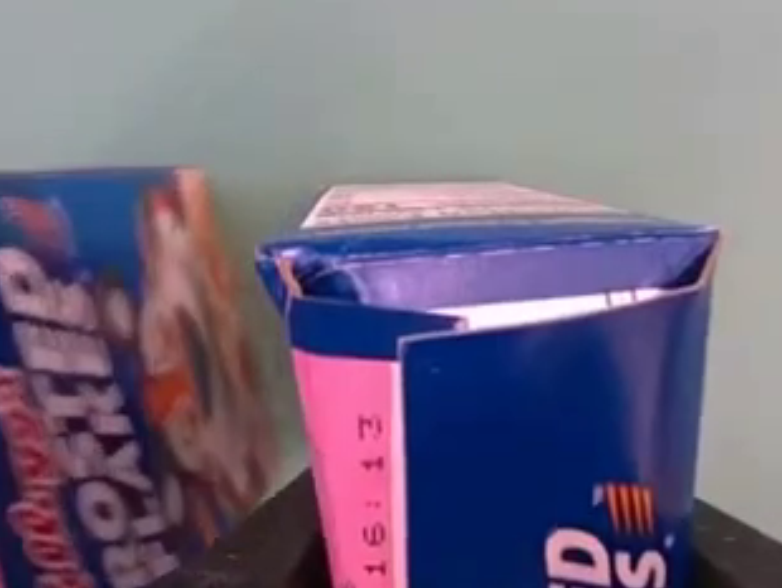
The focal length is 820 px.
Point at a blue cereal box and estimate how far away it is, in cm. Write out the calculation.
Pixel: (493, 306)
Endpoints: (321, 492), (692, 492)
Apparent size = 692 - 321 = 371 px
True size: about 3.1 cm
Distance from the camera = focal length * true size / apparent size = 820 * 3.1 / 371 = 6.9 cm
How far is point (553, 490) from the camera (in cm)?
6.6
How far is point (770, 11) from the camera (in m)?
0.200
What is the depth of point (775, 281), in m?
0.215
